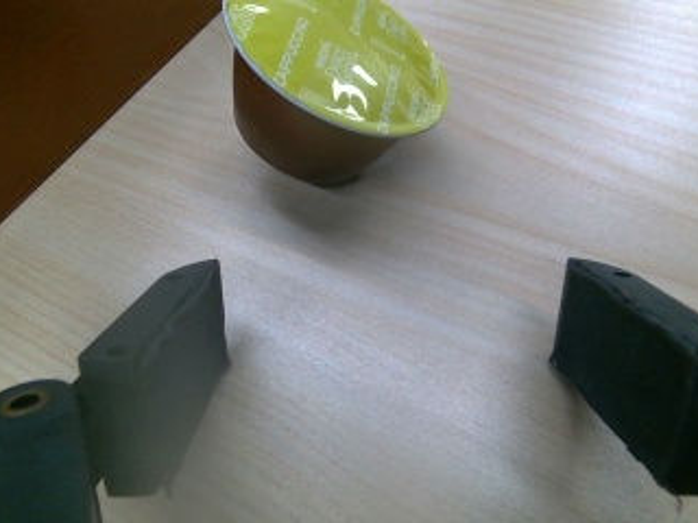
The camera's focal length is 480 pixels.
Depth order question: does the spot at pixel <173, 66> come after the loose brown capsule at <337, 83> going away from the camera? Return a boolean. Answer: true
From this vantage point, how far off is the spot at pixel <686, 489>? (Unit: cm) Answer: 6.5 cm
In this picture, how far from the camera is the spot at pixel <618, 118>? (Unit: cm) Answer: 13.9 cm
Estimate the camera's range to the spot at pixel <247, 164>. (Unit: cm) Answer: 13.2 cm
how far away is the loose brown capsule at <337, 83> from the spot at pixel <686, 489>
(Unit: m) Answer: 0.089 m
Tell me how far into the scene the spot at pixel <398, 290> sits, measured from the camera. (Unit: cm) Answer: 11.3 cm
